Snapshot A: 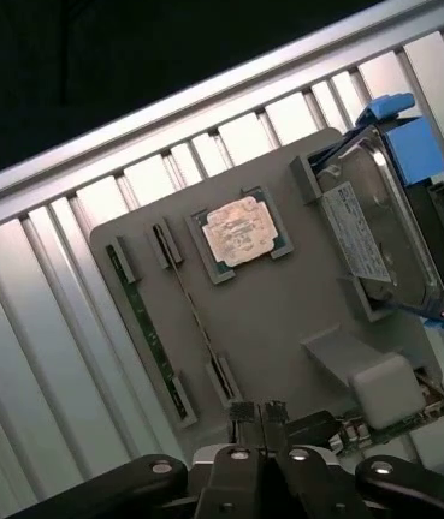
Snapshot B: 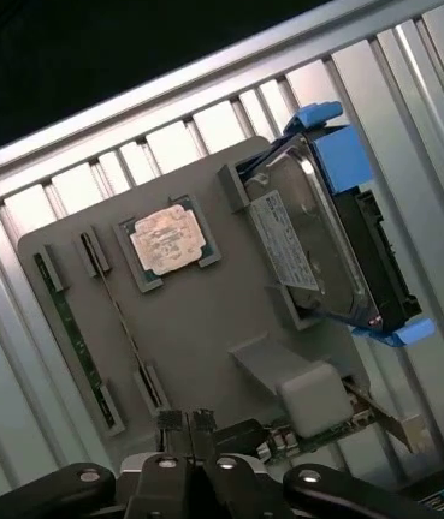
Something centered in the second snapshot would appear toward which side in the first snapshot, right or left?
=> right
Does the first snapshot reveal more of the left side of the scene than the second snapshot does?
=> yes
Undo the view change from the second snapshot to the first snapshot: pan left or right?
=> right
